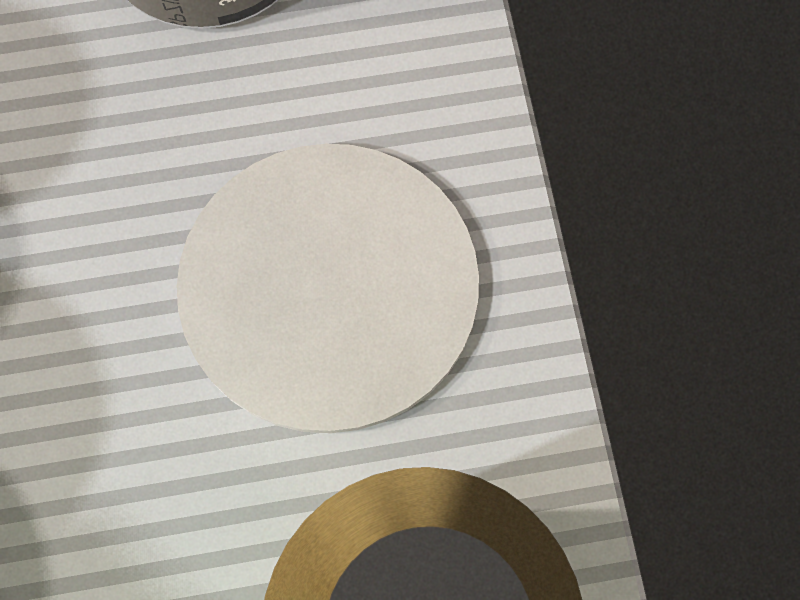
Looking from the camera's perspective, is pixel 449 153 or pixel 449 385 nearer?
pixel 449 385

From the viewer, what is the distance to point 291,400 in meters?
0.276

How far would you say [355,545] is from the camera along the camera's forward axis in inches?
6.54

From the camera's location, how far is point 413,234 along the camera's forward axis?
0.955ft

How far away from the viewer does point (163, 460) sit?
0.276 m

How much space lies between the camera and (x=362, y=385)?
0.278m

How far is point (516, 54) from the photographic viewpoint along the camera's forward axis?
314 millimetres

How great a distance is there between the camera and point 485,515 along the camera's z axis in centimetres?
17.4

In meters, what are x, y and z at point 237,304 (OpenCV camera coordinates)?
(-0.046, 0.001, 0.285)

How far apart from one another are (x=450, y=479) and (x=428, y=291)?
4.27 inches

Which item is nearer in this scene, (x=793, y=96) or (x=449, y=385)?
(x=449, y=385)

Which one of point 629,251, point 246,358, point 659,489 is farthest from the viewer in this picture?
point 629,251

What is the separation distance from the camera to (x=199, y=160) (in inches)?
11.91

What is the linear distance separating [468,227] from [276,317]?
0.062 meters

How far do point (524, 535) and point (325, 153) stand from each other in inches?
6.13

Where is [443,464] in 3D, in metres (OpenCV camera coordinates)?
(0.012, 0.045, 0.275)

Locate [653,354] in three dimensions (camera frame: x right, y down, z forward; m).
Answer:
(0.274, 0.059, 1.090)

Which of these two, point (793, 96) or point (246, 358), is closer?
point (246, 358)

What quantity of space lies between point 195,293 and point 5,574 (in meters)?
0.090

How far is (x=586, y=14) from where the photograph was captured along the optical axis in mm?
1216

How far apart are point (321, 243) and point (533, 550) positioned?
138mm

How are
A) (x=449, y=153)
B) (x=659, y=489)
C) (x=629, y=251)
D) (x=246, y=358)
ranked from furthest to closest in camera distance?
(x=629, y=251), (x=659, y=489), (x=449, y=153), (x=246, y=358)

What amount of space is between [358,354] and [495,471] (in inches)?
1.95
